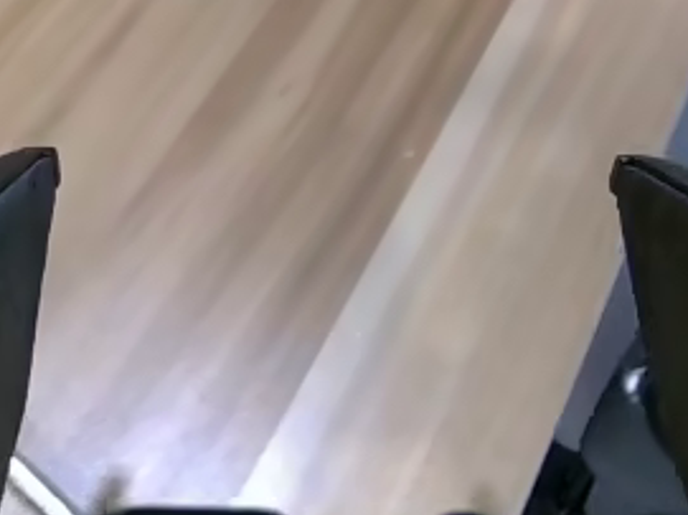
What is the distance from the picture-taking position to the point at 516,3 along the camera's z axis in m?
0.274

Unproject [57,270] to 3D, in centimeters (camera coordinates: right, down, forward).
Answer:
(-6.6, 0.3, 22.8)

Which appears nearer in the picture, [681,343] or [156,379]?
[681,343]

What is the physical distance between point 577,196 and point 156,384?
11.1 centimetres

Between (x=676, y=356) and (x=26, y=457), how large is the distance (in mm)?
145

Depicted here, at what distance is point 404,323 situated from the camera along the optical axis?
0.232 meters

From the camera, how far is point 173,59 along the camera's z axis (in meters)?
0.255

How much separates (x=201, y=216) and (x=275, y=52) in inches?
2.04

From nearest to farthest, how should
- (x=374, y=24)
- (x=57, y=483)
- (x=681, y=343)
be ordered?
(x=681, y=343), (x=57, y=483), (x=374, y=24)

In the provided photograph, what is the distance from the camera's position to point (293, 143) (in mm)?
248

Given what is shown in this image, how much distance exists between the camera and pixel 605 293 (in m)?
0.241

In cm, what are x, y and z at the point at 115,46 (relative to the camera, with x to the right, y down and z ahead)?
(-6.0, -5.5, 25.5)

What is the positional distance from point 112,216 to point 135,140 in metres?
0.021

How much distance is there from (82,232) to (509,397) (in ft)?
0.340

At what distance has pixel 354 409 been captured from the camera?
222mm

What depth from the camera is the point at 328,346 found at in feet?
0.747

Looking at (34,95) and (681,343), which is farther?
(34,95)

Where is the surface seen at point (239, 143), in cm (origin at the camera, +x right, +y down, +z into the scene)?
(-2.6, -2.9, 24.7)

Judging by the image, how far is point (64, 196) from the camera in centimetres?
23.6

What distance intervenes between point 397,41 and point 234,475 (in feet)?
0.395

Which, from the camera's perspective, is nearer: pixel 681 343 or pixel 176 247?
pixel 681 343

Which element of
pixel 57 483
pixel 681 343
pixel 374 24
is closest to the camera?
pixel 681 343

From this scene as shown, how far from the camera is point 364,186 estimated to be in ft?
0.806
